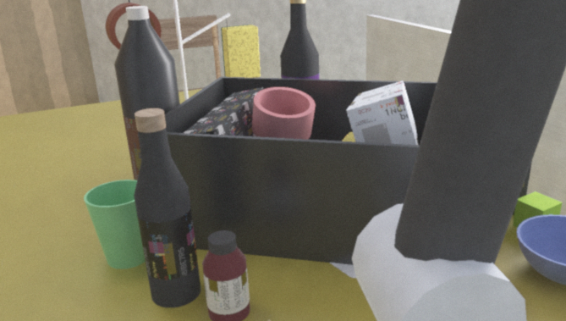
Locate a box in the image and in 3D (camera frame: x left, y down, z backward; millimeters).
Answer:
(383, 116), at (-125, -55, -649)

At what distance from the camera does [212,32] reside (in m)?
2.881

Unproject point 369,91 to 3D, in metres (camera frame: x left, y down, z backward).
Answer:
(-0.135, -0.107, -0.818)

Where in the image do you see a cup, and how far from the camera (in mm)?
(117, 223), 669 mm

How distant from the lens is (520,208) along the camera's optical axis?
0.740 m

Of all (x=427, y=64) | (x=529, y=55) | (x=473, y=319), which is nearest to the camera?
(x=529, y=55)

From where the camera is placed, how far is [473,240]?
0.380 metres

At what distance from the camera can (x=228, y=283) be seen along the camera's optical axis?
571 millimetres

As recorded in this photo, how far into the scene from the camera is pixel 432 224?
1.266 ft

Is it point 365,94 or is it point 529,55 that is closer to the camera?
point 529,55

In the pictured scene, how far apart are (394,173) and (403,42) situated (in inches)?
39.03

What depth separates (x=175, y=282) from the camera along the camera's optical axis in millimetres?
613

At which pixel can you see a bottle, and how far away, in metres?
[226,279], 0.569 metres

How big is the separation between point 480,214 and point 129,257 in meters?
0.482

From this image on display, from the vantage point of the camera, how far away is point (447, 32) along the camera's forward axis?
133.4 cm

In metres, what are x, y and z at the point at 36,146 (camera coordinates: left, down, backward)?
(0.533, -0.031, -1.160)

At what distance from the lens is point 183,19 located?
2818mm

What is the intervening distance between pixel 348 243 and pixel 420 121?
0.312 metres

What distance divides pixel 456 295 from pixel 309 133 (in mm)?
446
